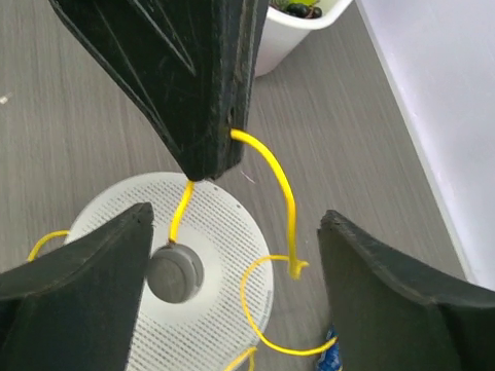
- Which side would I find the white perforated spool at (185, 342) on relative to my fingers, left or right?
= left
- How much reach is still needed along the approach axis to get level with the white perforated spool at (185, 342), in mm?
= 24
